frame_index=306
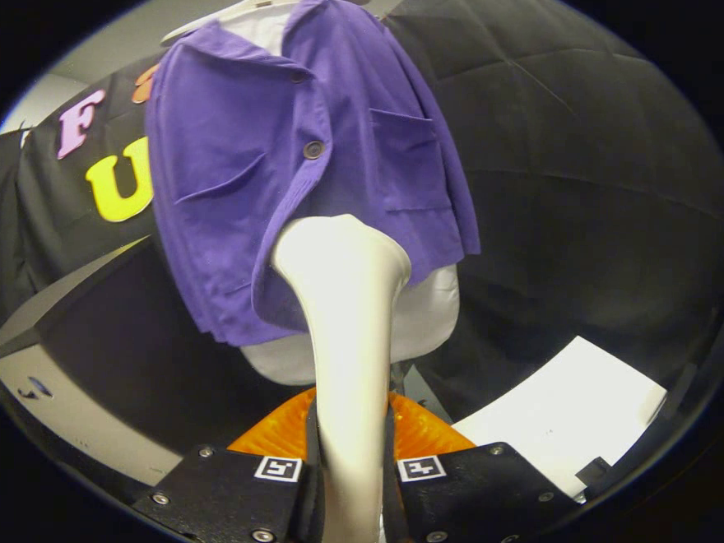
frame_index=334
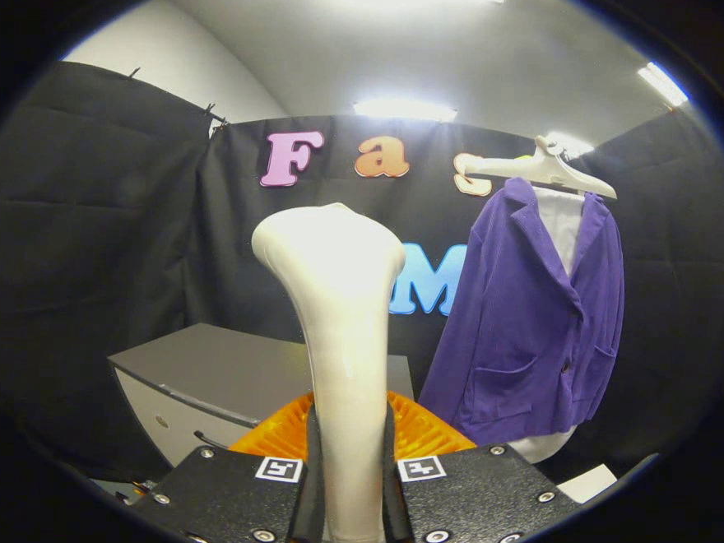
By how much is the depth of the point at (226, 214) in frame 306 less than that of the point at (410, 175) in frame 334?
770 mm
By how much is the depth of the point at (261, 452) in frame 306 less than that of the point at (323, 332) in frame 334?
48 mm
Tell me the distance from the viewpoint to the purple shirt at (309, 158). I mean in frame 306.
258 mm
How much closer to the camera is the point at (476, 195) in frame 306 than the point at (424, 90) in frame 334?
1374 mm
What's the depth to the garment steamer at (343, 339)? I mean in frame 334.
117 mm
